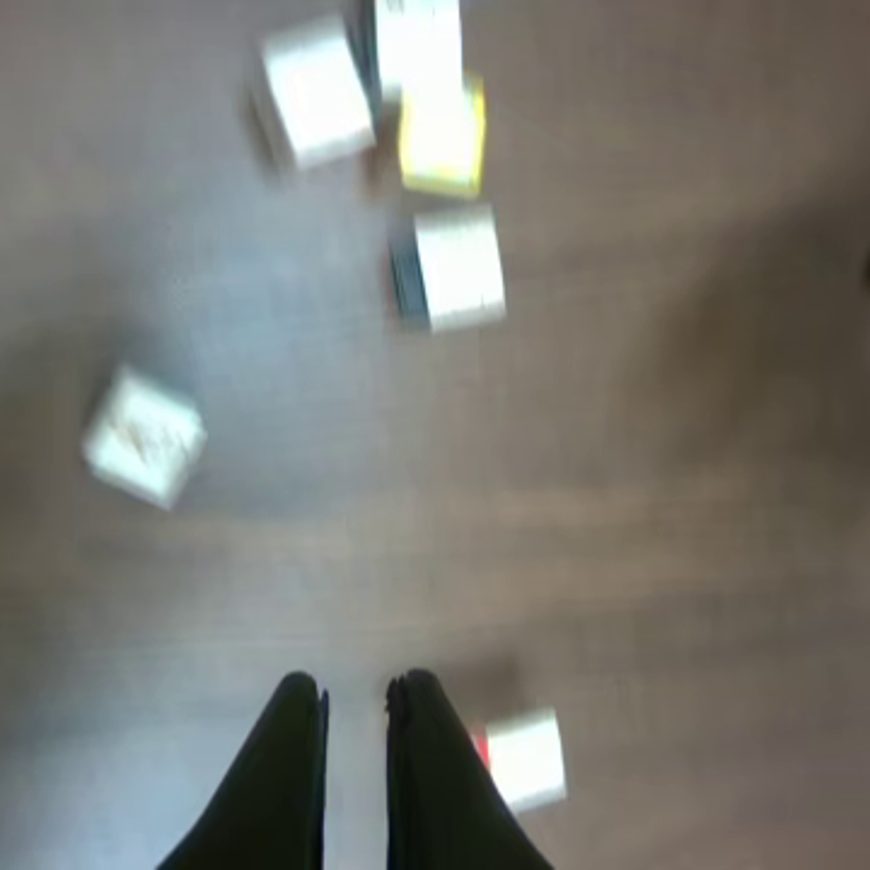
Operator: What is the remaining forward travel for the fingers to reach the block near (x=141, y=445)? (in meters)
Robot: 0.159 m
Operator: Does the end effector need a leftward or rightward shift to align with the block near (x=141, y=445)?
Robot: left
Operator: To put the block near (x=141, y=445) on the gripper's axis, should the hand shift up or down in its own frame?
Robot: down
